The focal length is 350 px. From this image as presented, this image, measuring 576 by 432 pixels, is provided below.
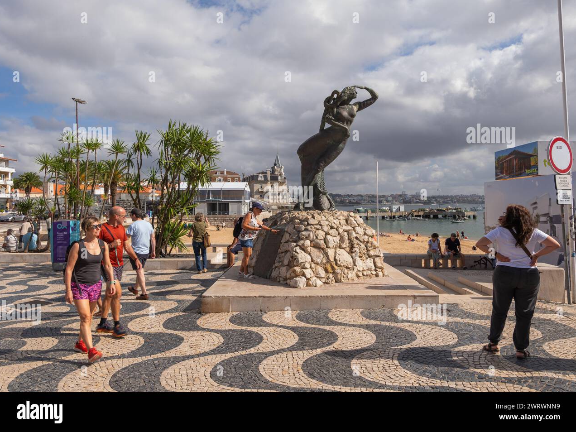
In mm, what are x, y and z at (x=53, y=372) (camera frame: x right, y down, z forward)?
(-2343, 1568, 3538)

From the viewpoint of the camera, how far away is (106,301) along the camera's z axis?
15.3 ft

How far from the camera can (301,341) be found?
14.6 ft

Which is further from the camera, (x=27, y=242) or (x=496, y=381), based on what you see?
(x=27, y=242)

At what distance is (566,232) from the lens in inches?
278

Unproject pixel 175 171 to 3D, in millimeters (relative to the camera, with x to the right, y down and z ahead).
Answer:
(-3765, -1482, 11879)

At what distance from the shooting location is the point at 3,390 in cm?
316

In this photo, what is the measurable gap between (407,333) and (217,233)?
81.7 feet

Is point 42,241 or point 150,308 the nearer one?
point 150,308

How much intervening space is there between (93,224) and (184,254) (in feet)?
29.7

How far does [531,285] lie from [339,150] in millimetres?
5592

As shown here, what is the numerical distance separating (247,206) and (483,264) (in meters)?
35.2

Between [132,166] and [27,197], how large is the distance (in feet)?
59.2

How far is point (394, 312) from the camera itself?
5.77 metres

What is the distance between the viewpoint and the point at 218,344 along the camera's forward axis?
172 inches

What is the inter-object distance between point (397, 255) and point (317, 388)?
1011 cm

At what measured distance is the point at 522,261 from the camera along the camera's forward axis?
3642 millimetres

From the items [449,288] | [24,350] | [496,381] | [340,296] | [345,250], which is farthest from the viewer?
[449,288]

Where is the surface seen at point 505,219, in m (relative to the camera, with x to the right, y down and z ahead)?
(2.35, 0.04, 3.81)

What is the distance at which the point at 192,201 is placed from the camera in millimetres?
12941

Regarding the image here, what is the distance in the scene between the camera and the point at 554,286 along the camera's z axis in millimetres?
7073

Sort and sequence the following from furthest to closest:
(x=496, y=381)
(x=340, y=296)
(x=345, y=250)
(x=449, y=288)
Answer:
(x=449, y=288) > (x=345, y=250) > (x=340, y=296) > (x=496, y=381)

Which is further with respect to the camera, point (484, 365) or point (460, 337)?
point (460, 337)
